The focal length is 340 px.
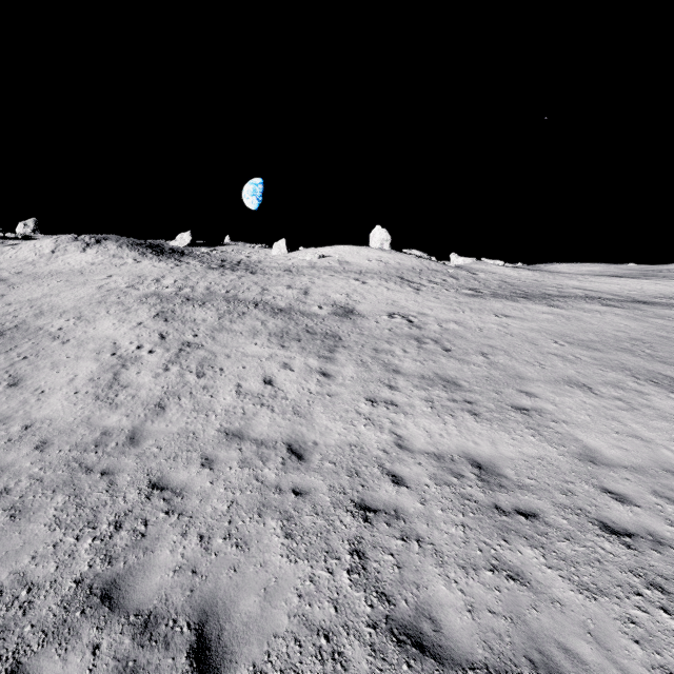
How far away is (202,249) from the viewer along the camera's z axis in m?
50.1

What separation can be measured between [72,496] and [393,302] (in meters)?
18.6

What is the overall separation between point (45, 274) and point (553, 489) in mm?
39121

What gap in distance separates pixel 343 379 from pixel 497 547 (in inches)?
267

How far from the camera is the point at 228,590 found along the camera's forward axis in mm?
4641

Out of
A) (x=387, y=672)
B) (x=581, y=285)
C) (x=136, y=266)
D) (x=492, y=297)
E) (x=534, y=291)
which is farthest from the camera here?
(x=136, y=266)

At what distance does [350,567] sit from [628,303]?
2550cm

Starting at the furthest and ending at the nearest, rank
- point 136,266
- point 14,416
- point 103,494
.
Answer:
point 136,266
point 14,416
point 103,494

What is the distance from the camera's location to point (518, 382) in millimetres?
11008

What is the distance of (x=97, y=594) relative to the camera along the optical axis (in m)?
4.57

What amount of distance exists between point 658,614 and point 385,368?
340 inches

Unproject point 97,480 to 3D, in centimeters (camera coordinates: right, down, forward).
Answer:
(-484, 290, 681)

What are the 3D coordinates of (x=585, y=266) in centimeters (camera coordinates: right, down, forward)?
(3569, -1008, 4850)

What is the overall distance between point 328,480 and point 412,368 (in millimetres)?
6375

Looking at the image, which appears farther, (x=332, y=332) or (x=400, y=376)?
(x=332, y=332)

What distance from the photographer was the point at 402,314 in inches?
754

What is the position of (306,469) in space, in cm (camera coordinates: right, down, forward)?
(-64, 283, 721)

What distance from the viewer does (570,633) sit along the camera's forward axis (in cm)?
412

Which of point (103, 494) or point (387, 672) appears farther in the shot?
point (103, 494)

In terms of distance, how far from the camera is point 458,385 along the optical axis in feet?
35.7

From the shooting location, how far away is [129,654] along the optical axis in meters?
3.89

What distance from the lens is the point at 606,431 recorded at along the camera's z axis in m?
8.43
